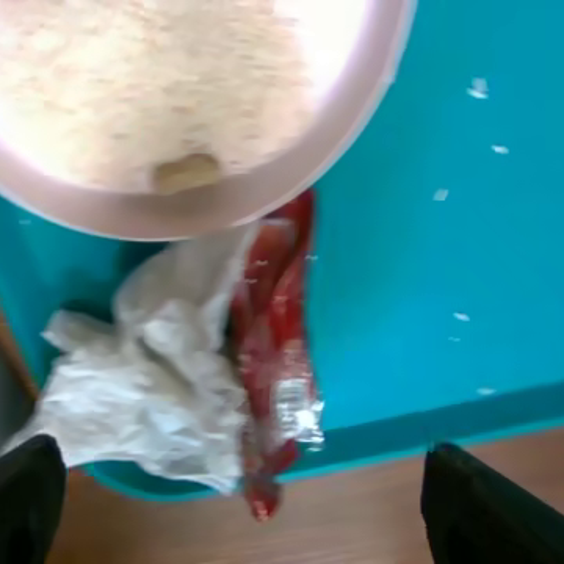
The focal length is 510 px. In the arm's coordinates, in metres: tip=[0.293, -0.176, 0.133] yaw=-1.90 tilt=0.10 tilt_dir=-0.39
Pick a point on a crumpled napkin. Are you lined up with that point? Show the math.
Crumpled napkin: at (143, 376)
Going straight down, the gripper lands at: (242, 270)
Offset right in the image ≈ -0.041 m
Offset up in the image ≈ -0.046 m
Image right, in the arm's axes = (cos(yaw), sin(yaw)) = (cos(-1.90), sin(-1.90)) = (-0.323, -0.946)
Image up, in the arm's axes = (-sin(yaw), cos(yaw)) = (0.946, -0.323)
Move = offset right * image right + offset up * image up = -0.041 * (-0.323, -0.946) + (-0.046) * (0.946, -0.323) = (-0.030, 0.054) m
Goal = tip + move = (0.293, -0.176) + (-0.030, 0.054) = (0.263, -0.122) m
Distance to move = sqrt((-0.030)^2 + 0.054^2) = 0.062 m
Lined up (within 0.02 m)? 0.062 >= 0.02, so no
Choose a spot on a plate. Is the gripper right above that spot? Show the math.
Plate: at (137, 94)
Going straight down, the gripper lands at: (242, 270)
Offset right in the image ≈ -0.041 m
Offset up in the image ≈ 0.064 m
Image right, in the arm's axes = (cos(yaw), sin(yaw)) = (cos(-1.90), sin(-1.90)) = (-0.323, -0.946)
Image up, in the arm's axes = (-sin(yaw), cos(yaw)) = (0.946, -0.323)
Move = offset right * image right + offset up * image up = -0.041 * (-0.323, -0.946) + 0.064 * (0.946, -0.323) = (0.074, 0.018) m
Goal = tip + move = (0.293, -0.176) + (0.074, 0.018) = (0.367, -0.158) m
Distance to move = sqrt(0.074^2 + 0.018^2) = 0.076 m
Lined up (within 0.02 m)? 0.076 >= 0.02, so no
